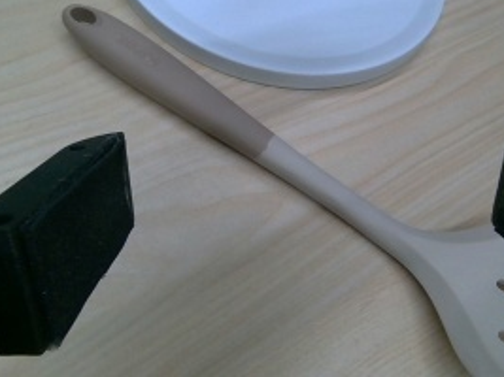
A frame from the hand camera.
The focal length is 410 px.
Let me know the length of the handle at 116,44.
It's about 0.115 metres long.
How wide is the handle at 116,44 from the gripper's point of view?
Somewhere near 0.021 metres.
